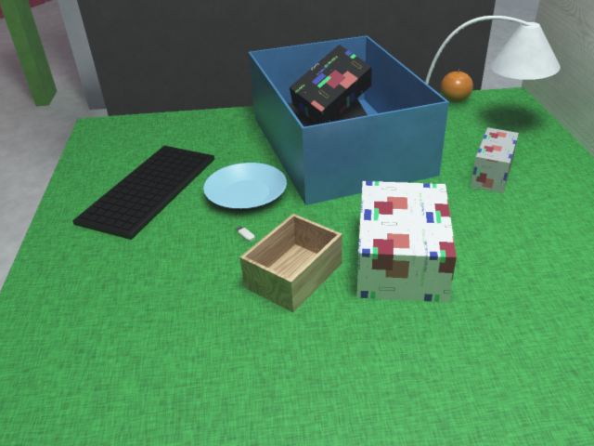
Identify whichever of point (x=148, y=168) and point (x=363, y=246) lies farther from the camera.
point (x=148, y=168)
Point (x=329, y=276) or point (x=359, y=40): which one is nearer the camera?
point (x=329, y=276)
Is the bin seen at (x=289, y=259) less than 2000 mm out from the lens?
yes
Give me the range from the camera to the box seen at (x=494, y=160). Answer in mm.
1090 mm
